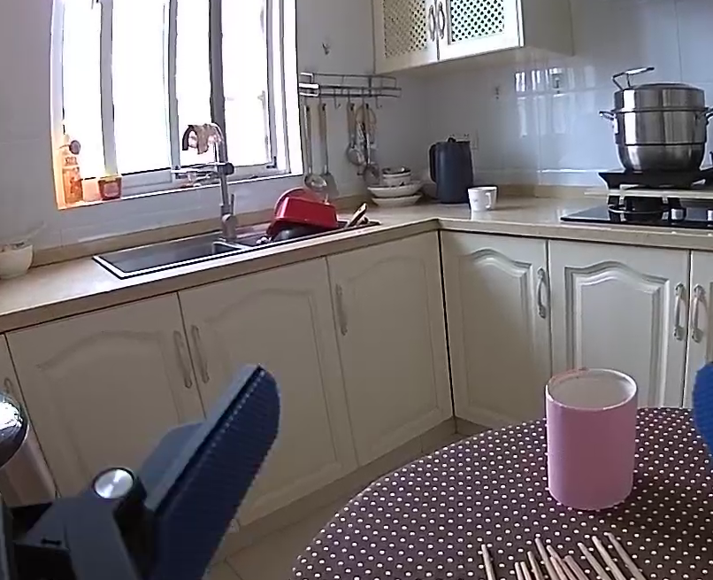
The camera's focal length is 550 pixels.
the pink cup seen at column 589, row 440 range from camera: 0.42 meters.
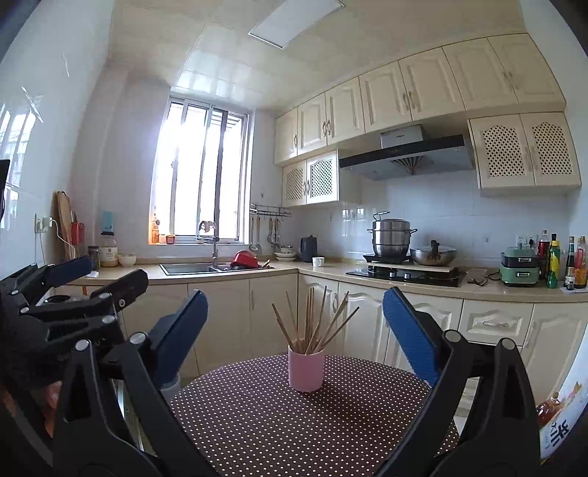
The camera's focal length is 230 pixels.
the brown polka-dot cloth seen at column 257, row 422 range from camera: 0.31 meters.
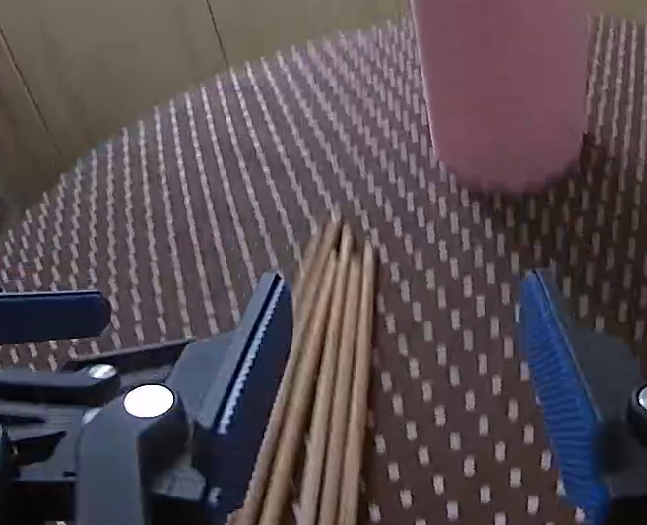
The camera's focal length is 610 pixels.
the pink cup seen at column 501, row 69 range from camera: 0.25 meters.
